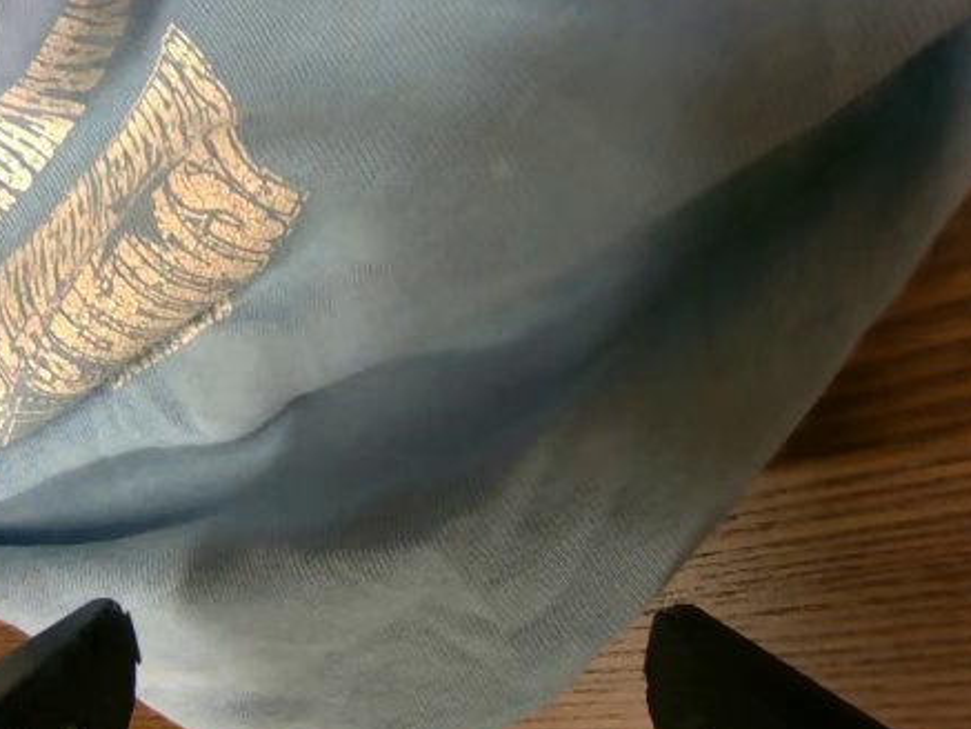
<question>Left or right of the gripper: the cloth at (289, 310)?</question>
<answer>left</answer>
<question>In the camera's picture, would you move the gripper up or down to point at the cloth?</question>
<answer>up</answer>
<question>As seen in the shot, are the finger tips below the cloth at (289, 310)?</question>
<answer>yes</answer>
